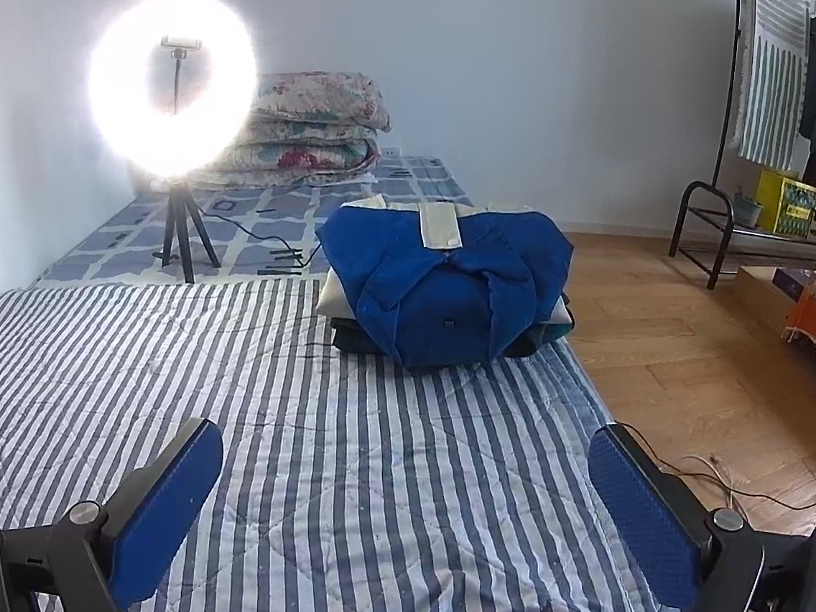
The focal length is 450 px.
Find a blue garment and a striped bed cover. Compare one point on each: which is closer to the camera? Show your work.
Blue garment: pixel (428, 307), depth ≈ 50.6 cm
Striped bed cover: pixel (404, 546), depth ≈ 32.8 cm
Comparison: 32.8 < 50.6
Closer to the camera: striped bed cover
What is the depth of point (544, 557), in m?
0.312
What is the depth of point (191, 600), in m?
0.263
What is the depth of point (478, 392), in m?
0.499
